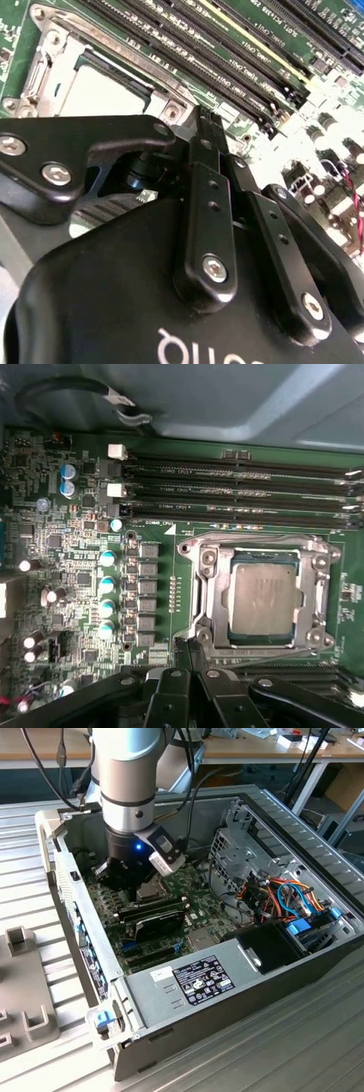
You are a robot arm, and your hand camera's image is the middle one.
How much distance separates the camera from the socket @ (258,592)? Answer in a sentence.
That's 7.1 in.
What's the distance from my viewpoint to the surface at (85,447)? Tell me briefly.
6.7 in.
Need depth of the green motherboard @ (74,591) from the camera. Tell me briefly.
About 6.9 in.
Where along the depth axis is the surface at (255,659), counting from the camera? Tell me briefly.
About 7.5 in from the camera.
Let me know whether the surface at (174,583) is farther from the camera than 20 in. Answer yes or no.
No.
